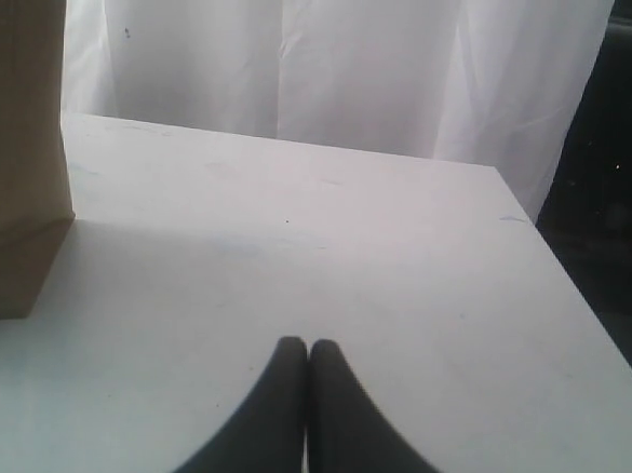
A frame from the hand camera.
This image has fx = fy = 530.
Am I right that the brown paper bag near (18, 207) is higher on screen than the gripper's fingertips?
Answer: Yes.
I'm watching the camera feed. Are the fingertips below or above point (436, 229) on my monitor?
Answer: Below.
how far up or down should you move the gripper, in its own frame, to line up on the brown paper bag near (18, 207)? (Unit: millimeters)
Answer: Down 35 mm.
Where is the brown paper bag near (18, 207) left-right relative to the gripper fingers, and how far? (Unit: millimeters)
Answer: Left 191 mm.
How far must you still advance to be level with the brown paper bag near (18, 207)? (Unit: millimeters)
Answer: ~246 mm.
